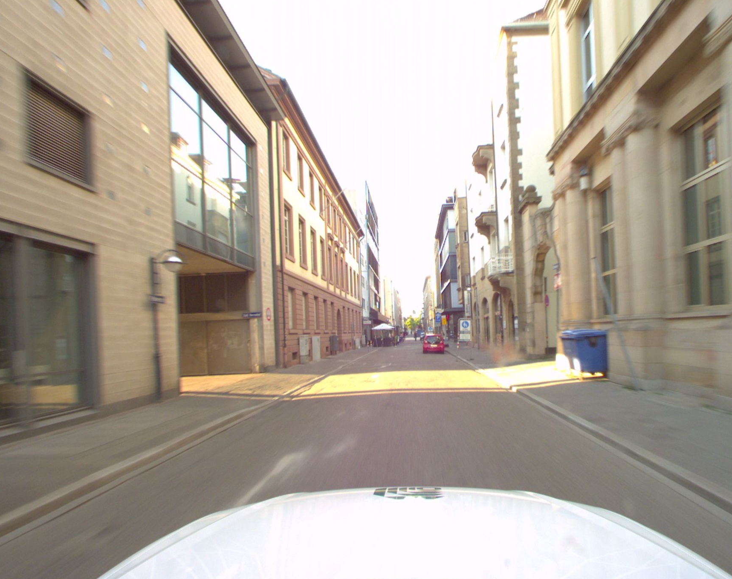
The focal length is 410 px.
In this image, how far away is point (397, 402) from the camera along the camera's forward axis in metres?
9.10

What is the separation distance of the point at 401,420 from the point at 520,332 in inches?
552

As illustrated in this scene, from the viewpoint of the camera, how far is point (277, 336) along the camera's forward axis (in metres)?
19.6

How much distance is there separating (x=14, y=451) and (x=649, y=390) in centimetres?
1118

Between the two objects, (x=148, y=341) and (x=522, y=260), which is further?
(x=522, y=260)

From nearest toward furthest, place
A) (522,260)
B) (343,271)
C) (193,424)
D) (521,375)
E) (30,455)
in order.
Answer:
(30,455) < (193,424) < (521,375) < (522,260) < (343,271)

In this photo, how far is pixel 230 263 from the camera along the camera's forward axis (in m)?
15.6

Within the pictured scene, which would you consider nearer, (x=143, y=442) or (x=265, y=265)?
(x=143, y=442)

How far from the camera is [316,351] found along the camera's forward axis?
82.8 feet

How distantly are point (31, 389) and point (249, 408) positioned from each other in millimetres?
3870

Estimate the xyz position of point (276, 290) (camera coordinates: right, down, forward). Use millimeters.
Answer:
(-4070, 105, 19932)

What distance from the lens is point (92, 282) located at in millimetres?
8828

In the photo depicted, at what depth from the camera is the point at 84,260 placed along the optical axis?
8.81 metres

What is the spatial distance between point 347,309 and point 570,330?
29696 millimetres

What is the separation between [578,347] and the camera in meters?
10.4

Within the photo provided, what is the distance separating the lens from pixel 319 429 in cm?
697

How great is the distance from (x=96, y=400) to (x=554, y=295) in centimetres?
1804

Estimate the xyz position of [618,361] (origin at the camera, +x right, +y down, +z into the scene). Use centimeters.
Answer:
(610, 168, 932)

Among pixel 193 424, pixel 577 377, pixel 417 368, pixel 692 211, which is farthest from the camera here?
pixel 417 368

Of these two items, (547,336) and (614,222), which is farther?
(547,336)

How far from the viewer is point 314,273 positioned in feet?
89.1

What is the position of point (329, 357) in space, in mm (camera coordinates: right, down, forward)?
(-2362, 4671, 28441)

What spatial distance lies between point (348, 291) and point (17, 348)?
3338cm
